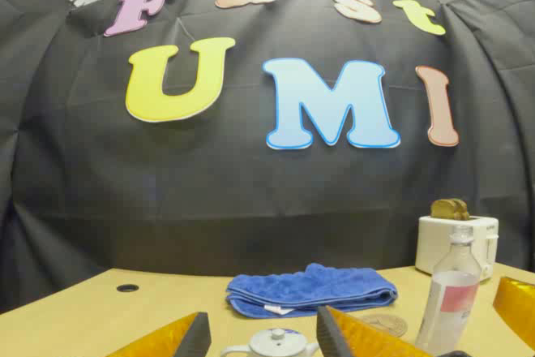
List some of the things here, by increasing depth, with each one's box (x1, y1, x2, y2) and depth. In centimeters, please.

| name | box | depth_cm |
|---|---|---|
| clear plastic bottle | [415, 225, 481, 356] | 20.4 |
| round wooden coaster | [360, 314, 407, 337] | 33.0 |
| blue towel | [227, 264, 398, 318] | 45.6 |
| yellow letter U | [126, 37, 235, 123] | 64.8 |
| blue letter M | [263, 58, 400, 149] | 65.4 |

